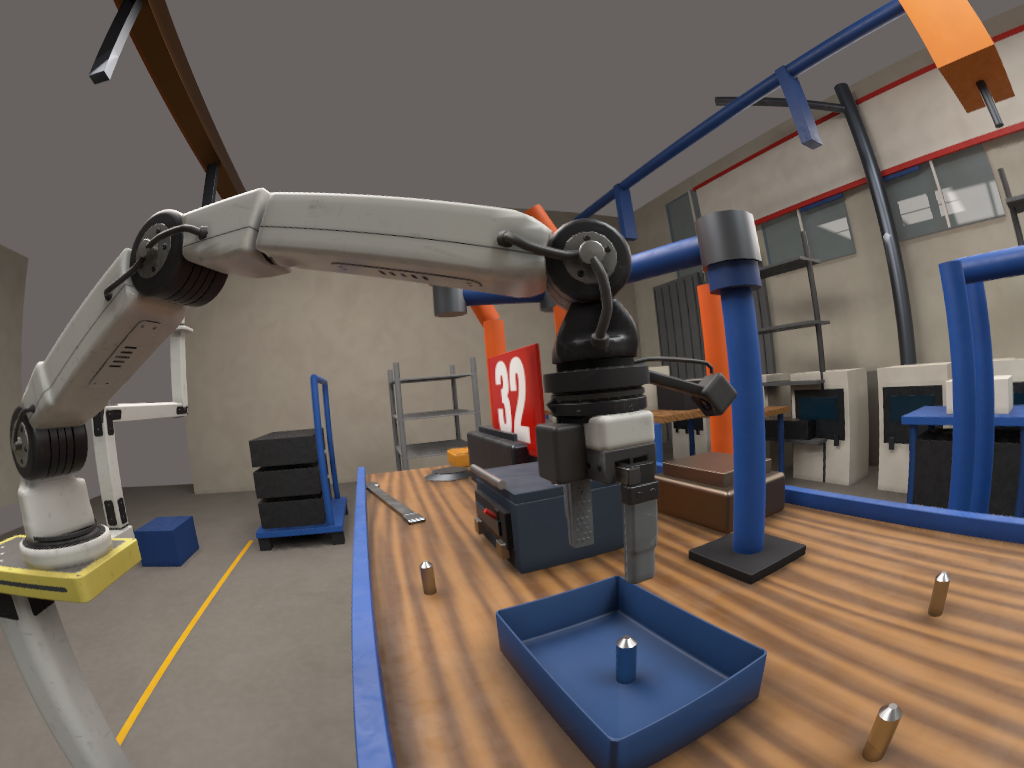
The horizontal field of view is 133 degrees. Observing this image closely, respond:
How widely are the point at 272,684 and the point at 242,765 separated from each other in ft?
1.710

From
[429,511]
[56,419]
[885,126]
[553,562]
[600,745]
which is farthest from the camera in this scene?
[885,126]

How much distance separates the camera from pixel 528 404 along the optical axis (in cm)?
107.3

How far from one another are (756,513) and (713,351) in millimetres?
559

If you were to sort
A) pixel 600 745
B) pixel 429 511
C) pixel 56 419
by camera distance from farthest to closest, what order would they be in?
1. pixel 429 511
2. pixel 56 419
3. pixel 600 745

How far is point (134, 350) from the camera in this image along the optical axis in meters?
0.315

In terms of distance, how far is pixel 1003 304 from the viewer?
2.047m

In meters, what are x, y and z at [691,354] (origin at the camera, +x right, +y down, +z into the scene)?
(2.693, -0.443, 6.257)

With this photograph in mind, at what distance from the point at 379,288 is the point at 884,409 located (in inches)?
248.43

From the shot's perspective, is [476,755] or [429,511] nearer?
[476,755]

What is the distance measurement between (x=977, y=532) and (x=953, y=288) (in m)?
0.476

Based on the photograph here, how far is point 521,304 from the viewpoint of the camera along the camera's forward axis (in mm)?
6906

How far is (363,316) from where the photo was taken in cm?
610.2

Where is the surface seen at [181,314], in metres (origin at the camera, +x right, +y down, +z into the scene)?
(-0.316, -0.066, 0.337)

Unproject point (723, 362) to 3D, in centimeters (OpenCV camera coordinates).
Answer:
(55.1, -5.6, 106.3)

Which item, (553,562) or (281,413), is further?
(281,413)

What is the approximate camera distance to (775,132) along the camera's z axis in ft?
13.767

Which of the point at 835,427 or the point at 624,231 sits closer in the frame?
the point at 835,427

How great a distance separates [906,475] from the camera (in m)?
2.564

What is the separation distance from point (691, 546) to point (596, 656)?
0.380 metres

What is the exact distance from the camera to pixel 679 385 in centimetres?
29.3

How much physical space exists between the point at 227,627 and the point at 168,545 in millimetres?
1320

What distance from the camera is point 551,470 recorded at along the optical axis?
0.266 m
